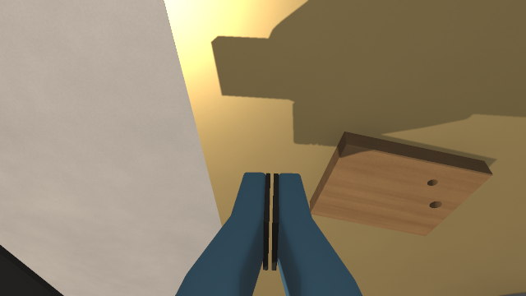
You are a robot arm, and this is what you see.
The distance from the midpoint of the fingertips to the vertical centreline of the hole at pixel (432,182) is 67 millimeters.
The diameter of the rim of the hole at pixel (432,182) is 4 millimeters.
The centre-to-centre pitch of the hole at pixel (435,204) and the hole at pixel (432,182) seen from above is 16 millimeters.
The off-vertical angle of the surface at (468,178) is 90 degrees.
